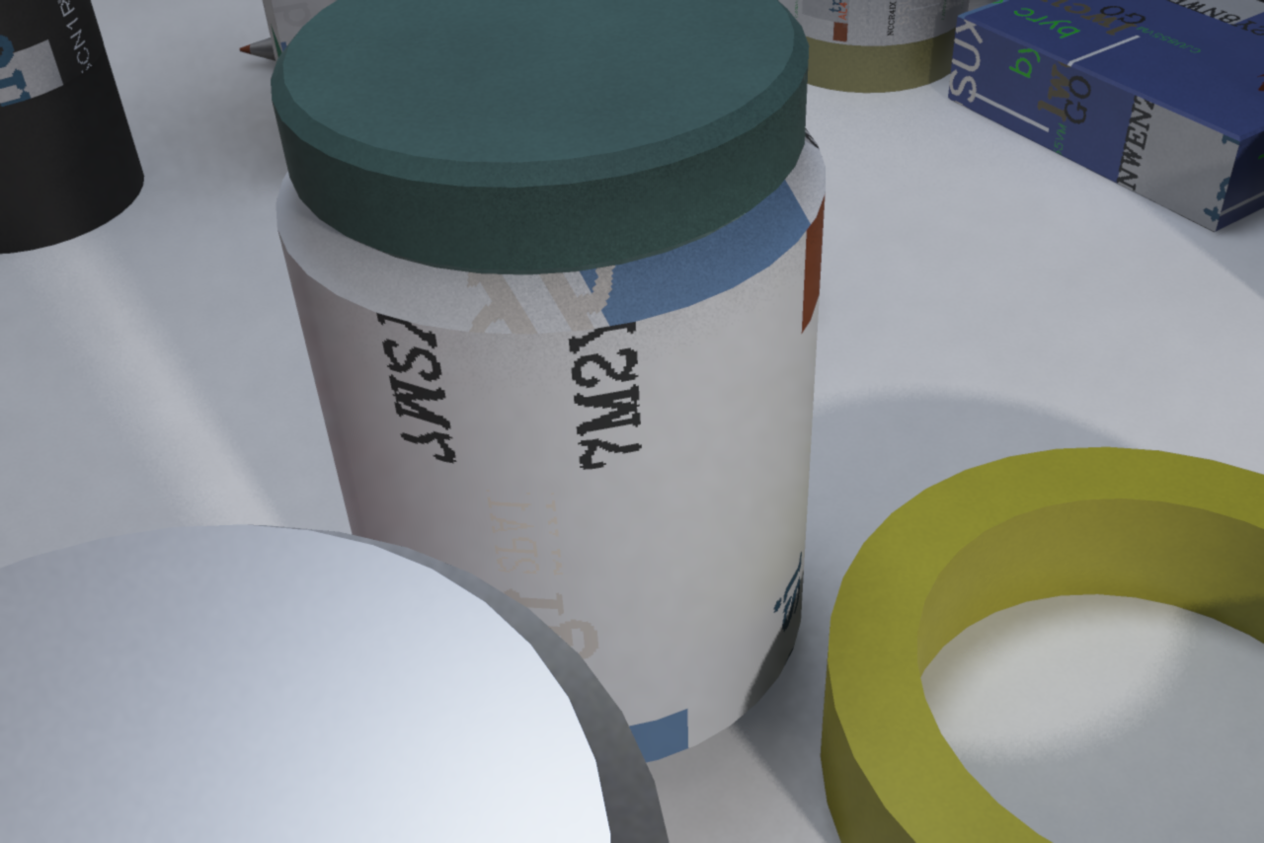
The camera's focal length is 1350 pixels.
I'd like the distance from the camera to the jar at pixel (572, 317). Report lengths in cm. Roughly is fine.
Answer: 16 centimetres.
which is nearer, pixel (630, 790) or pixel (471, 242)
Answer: Pixel (630, 790).
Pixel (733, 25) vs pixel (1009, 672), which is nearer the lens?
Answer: Pixel (733, 25).
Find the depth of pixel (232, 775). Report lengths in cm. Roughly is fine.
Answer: 9 centimetres.
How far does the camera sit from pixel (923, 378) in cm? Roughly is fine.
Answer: 30 centimetres.
